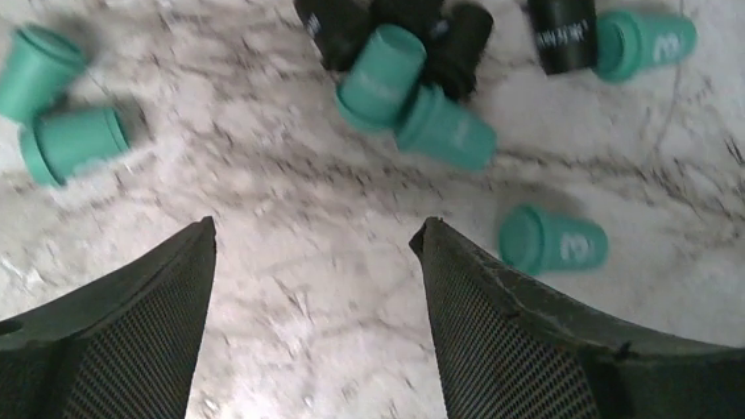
Does a tool sliding straight from the teal tapered plastic coffee capsule @ <42, 63> to the black tapered plastic coffee capsule @ <336, 21> move toward the image's left edge? -> no
To make the teal tapered plastic coffee capsule @ <42, 63> bump the black tapered plastic coffee capsule @ <336, 21> by a sideways shove, should the shove go rightward or leftward, as the camera sees it? -> rightward
